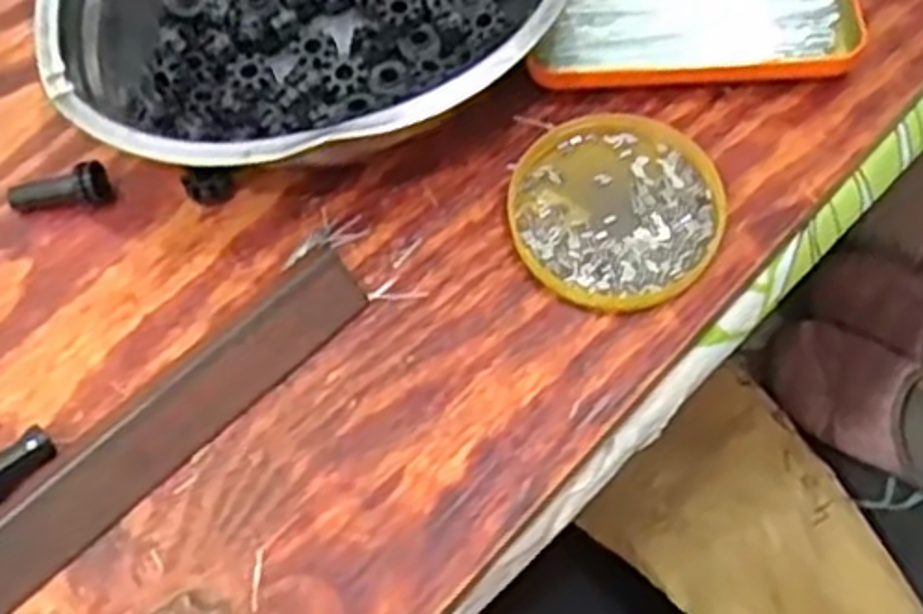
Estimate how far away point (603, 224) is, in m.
0.439
